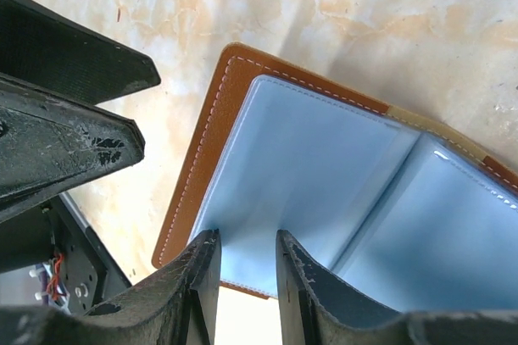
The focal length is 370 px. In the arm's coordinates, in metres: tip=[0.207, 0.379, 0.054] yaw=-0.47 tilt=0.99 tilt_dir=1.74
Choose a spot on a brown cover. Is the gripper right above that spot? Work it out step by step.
Brown cover: at (243, 63)
Spot straight below the gripper: (245, 237)
Gap right in the picture ≈ 0.008 m
Gap up in the picture ≈ 0.066 m
Picture right, in the arm's axes = (cos(yaw), sin(yaw)) = (cos(-0.47), sin(-0.47)) = (0.892, -0.453)
Picture up, in the arm's axes = (-sin(yaw), cos(yaw)) = (0.453, 0.892)
Move = gap right × picture right + gap up × picture up = 0.008 × (0.892, -0.453) + 0.066 × (0.453, 0.892) = (0.037, 0.055) m
New position = tip + move = (0.207, 0.379) + (0.037, 0.055) = (0.244, 0.434) m
Distance to move = √(0.037² + 0.055²) = 0.066 m
Lined up (within 0.02 m)? 0.066 ≥ 0.02, so no
